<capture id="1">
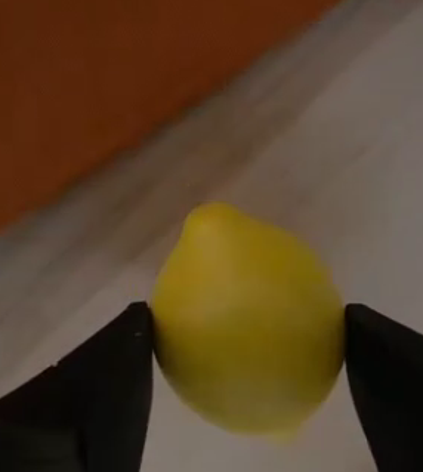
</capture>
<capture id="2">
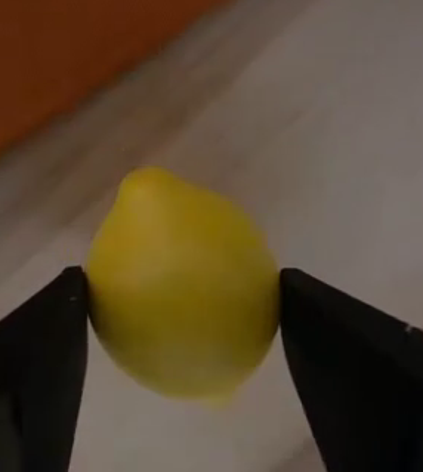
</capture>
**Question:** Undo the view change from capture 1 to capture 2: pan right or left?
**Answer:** Left.

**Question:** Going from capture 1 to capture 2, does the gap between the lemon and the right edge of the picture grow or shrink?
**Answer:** Grow.

